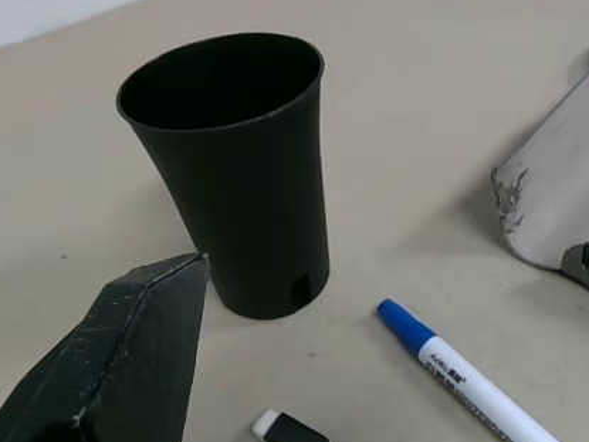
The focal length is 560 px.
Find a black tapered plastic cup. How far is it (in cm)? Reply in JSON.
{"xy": [237, 165], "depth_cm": 19.6}
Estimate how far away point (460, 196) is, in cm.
30.8
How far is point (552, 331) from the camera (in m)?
0.235
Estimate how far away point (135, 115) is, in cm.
20.6
